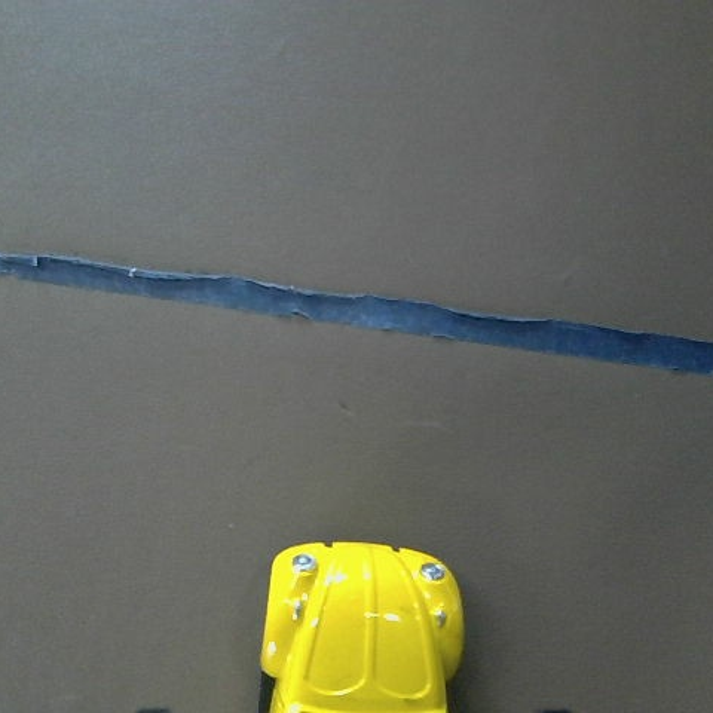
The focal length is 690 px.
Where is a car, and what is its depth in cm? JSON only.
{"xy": [364, 627], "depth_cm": 15.3}
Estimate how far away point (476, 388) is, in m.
0.195
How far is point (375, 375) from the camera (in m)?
0.193
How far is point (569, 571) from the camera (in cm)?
18.8
